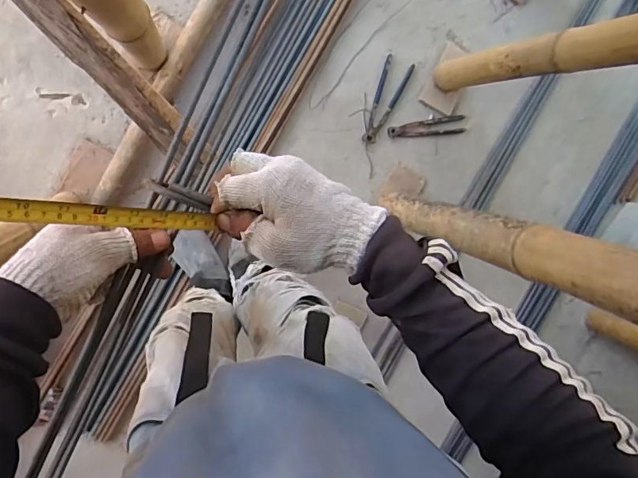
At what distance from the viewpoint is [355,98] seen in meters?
1.317

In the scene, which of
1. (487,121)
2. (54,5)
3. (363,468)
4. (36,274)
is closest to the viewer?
(363,468)

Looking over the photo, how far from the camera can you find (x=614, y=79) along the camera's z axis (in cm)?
137.9

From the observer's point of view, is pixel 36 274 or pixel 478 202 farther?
pixel 478 202

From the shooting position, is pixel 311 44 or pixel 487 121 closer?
pixel 311 44

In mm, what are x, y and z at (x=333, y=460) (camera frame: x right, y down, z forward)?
(6, 130, 294)

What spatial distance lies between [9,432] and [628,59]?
942 mm

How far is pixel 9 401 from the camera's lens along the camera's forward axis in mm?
313

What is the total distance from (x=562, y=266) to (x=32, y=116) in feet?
4.060

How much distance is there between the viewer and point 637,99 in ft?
4.590

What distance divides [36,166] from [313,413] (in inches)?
46.37

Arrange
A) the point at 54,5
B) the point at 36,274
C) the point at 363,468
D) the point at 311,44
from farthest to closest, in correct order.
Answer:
the point at 311,44 > the point at 54,5 > the point at 36,274 > the point at 363,468

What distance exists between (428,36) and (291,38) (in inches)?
14.82

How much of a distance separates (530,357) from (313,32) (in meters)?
1.107

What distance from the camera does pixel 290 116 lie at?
4.229 feet

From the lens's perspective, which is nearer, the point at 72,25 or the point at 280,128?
the point at 72,25

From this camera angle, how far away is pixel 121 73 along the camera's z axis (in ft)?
1.325

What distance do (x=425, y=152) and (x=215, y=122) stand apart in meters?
0.606

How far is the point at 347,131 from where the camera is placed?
1.337m

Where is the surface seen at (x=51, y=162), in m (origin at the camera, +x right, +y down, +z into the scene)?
(-0.719, -0.206, 1.198)

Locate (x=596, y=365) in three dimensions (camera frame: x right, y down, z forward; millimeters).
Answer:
(835, 379, 1600)

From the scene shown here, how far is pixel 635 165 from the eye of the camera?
4.685ft

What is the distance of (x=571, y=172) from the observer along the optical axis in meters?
1.470
